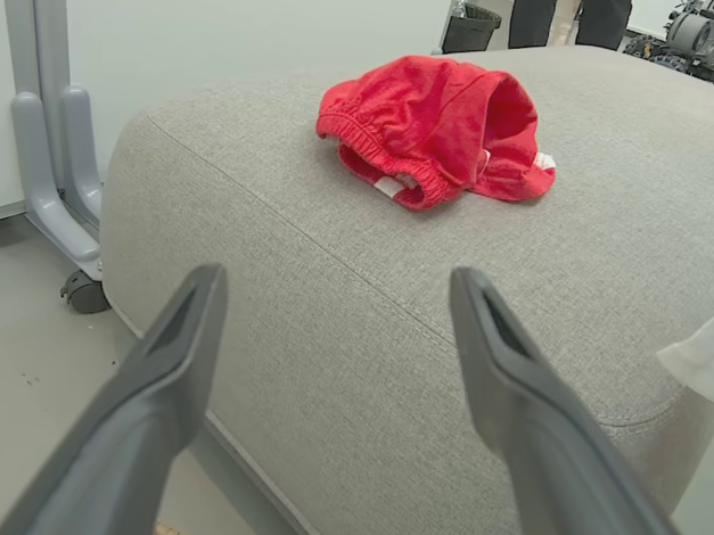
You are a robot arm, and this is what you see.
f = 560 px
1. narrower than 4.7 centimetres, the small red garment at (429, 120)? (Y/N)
N
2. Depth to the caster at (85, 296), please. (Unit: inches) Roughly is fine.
About 29 inches.
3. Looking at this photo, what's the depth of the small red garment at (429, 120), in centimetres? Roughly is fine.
Close to 40 centimetres.
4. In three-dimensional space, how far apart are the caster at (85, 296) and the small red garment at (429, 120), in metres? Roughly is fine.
Looks like 0.54 metres.
